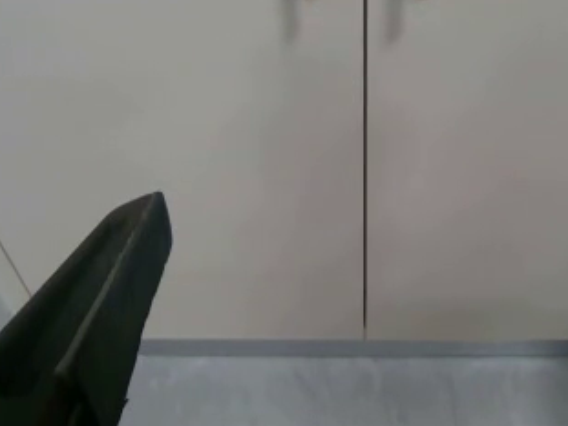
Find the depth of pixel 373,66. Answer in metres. 0.524 metres
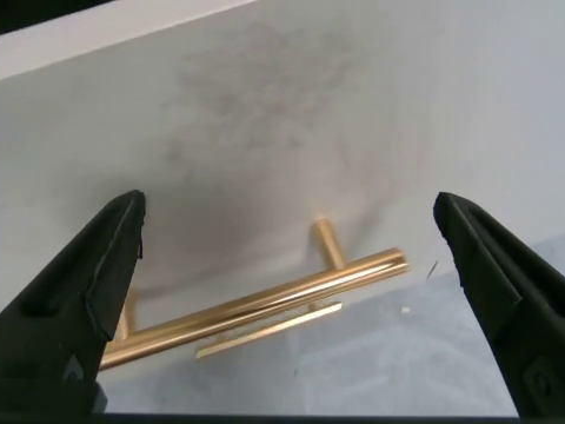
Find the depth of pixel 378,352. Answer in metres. 0.584 metres
